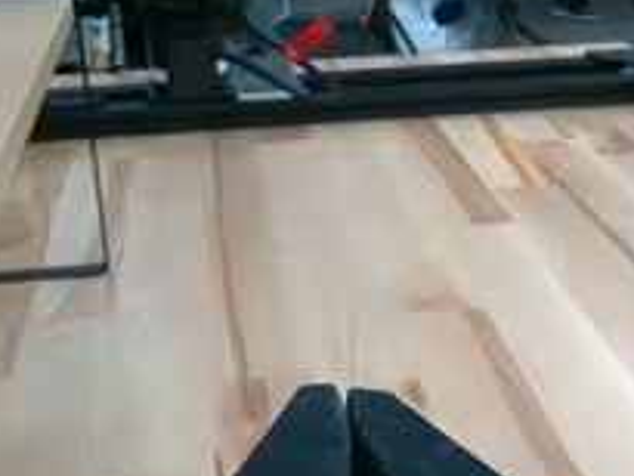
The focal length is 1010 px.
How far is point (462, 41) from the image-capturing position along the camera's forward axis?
355.7cm

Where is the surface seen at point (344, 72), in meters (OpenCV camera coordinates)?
(0.021, -0.131, 0.807)

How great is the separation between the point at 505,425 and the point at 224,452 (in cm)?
11.1

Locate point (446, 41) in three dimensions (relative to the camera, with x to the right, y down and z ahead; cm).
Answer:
(44.7, -68.2, 354.8)

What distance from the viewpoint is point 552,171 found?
25.56 inches

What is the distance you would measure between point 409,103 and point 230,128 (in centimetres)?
13.6

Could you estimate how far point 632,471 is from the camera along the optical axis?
1.215 feet

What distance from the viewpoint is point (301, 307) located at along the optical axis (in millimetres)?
490

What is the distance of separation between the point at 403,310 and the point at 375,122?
0.291 metres

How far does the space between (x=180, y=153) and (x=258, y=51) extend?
150 millimetres

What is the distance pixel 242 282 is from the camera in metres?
0.516

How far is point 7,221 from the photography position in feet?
1.946

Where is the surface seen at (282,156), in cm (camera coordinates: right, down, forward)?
(-2.4, -5.5, 68.6)

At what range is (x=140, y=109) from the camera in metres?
0.734

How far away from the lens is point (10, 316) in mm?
485

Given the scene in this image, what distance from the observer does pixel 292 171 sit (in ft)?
2.168
